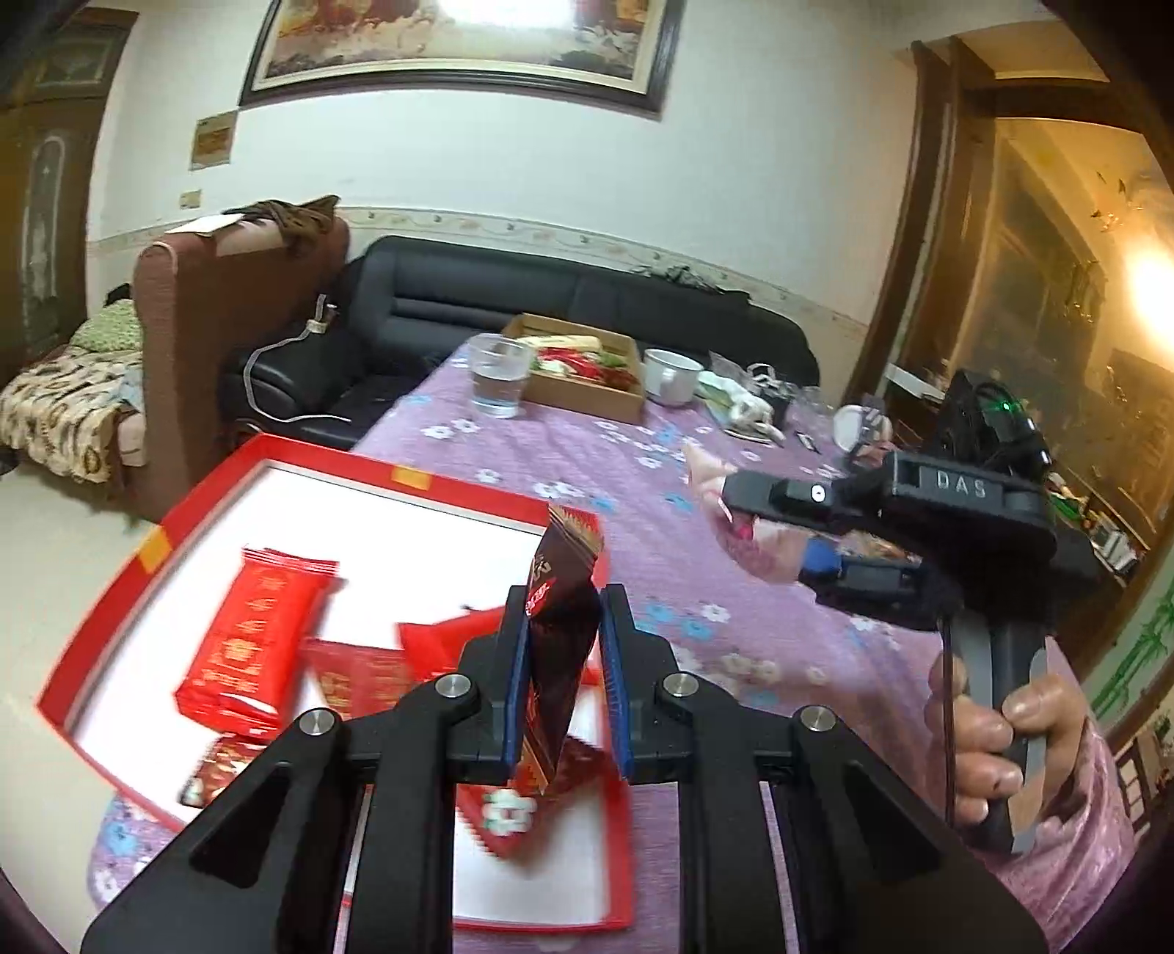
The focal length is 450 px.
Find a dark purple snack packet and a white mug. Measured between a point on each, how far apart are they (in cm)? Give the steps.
Dark purple snack packet: at (564, 610), depth ~ 10.3 cm
White mug: at (670, 376), depth ~ 60.2 cm
Offset across the image ~ 22.8 cm
Depth offset = 60.2 - 10.3 = 49.9 cm
Total distance = sqrt(offset across the image**2 + depth offset**2) = sqrt(22.8**2 + 49.9**2) = 54.9 cm
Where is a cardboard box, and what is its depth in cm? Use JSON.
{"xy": [580, 395], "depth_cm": 54.1}
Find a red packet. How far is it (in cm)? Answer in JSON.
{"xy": [238, 684], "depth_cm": 14.1}
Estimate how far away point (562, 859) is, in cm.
13.8
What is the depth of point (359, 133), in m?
1.317
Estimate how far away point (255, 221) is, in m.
0.942
